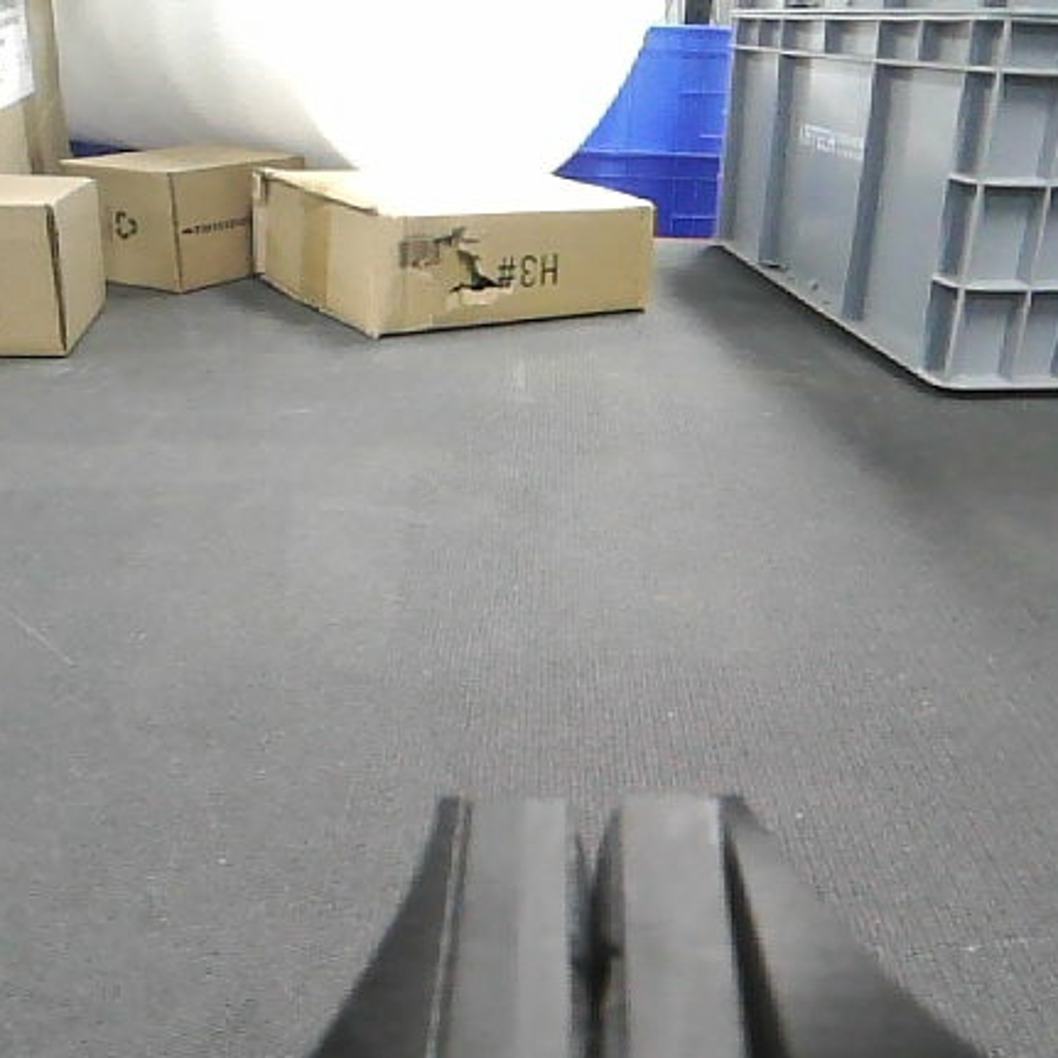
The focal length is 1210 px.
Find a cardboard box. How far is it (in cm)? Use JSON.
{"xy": [391, 256], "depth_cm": 84.7}
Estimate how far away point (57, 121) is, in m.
1.121
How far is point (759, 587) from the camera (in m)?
0.515
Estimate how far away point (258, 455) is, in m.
0.639
